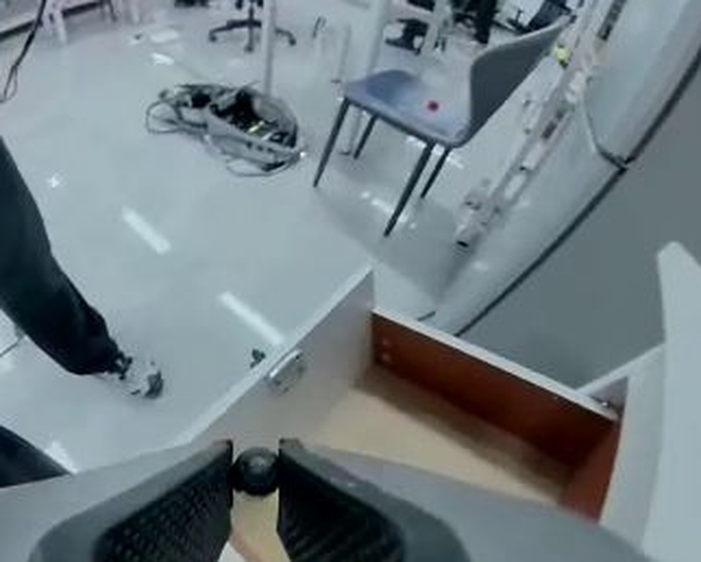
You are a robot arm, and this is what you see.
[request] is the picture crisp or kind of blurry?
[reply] kind of blurry
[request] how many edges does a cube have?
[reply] 12
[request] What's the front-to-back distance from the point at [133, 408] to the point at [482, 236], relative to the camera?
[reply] Approximately 49.6 cm
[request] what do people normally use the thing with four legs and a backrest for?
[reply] sitting on
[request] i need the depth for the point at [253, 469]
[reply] Approximately 9.9 cm
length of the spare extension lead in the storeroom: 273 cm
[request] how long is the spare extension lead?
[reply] 273 cm
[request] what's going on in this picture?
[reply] a gripper is over an open, empty-looking drawer, with a chair, a bundle of cables and someone's leg on a shiny floor behind it.
